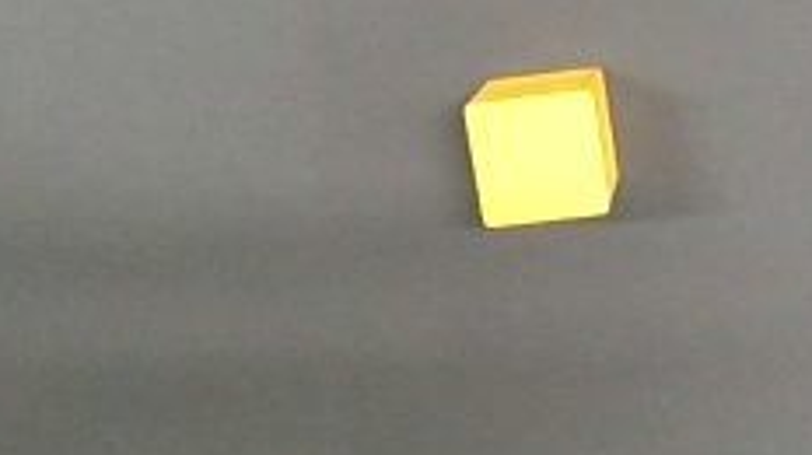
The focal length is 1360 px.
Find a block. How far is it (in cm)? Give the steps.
Pixel: (544, 138)
Opposite edges: (473, 157), (615, 139)
Size in the image = √((615 − 473)² + (157 − 139)²) = 143 px
Actual size ≈ 5.5 cm
Depth = focal length × actual size / size in the image = 1360 × 5.5 / 143 = 52.3 cm
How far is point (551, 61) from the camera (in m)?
0.56
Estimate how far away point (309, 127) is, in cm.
57.9
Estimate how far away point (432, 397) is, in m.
0.60
